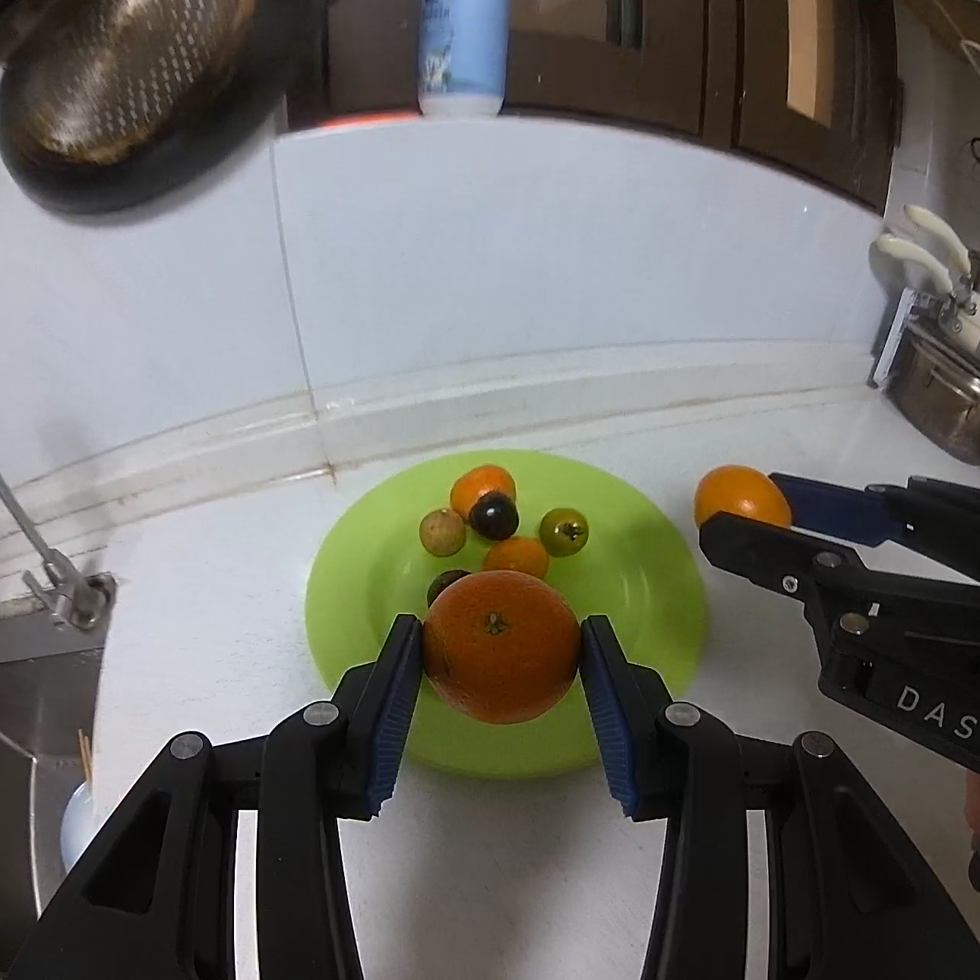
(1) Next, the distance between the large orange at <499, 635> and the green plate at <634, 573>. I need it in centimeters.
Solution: 18.2 centimeters
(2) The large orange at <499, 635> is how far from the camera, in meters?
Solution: 0.096 meters
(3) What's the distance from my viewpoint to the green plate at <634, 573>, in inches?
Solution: 10.3 inches
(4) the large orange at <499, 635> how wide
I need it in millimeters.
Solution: 36 millimeters
